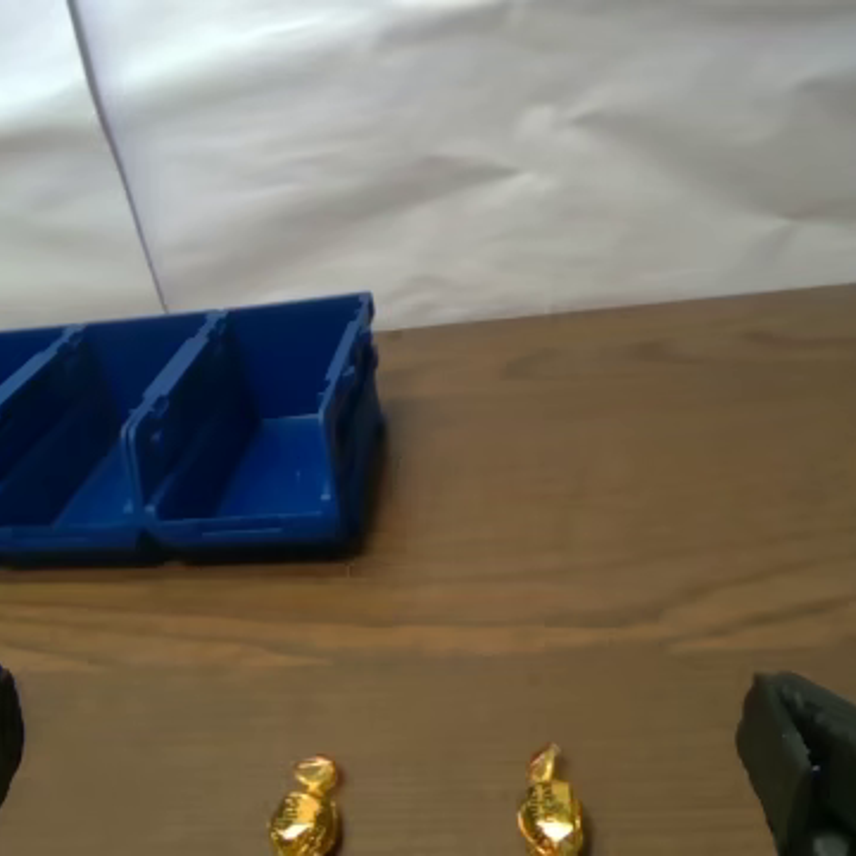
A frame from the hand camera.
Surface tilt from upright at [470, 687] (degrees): 90°
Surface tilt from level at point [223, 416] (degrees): 89°
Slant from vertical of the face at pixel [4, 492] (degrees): 7°
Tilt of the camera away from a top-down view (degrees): 60°
